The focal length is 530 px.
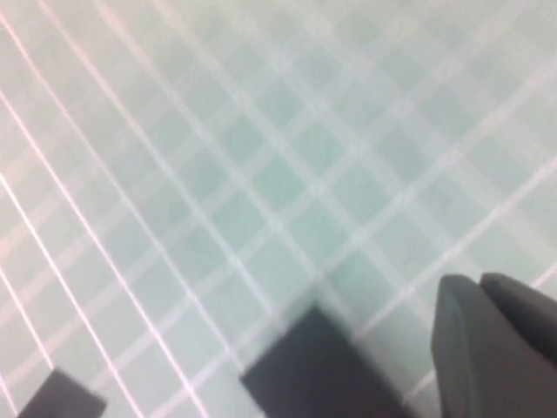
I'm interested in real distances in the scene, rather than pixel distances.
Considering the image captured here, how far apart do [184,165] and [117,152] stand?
2.55 inches

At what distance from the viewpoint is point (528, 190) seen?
1.199ft

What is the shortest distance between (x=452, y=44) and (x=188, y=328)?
29.3cm

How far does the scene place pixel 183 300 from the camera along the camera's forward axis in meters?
0.406

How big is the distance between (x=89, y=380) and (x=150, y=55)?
0.281m

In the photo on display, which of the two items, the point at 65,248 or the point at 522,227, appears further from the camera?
the point at 65,248

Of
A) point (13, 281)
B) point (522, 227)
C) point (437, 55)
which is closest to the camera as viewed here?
point (522, 227)

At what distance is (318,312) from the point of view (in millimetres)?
379

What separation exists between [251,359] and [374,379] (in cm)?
8.7

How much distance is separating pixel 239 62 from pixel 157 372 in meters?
0.260

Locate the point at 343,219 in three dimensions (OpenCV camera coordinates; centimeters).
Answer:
(5.0, 0.0, 39.3)

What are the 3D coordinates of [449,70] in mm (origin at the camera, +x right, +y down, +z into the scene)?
(130, -112, 399)

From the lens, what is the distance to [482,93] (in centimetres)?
38.9

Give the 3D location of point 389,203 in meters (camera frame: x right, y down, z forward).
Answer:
(0.083, -0.012, 0.387)

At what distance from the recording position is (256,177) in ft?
1.377

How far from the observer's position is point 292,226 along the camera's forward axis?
40.1 cm

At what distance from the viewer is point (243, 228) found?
41.1 centimetres

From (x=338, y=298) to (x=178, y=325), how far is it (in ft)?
0.405

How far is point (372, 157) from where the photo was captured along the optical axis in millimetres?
399

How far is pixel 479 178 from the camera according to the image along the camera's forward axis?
0.376 meters

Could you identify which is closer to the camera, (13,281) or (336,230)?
(336,230)

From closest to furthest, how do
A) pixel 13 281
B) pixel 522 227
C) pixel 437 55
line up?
pixel 522 227, pixel 437 55, pixel 13 281

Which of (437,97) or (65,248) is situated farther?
(65,248)
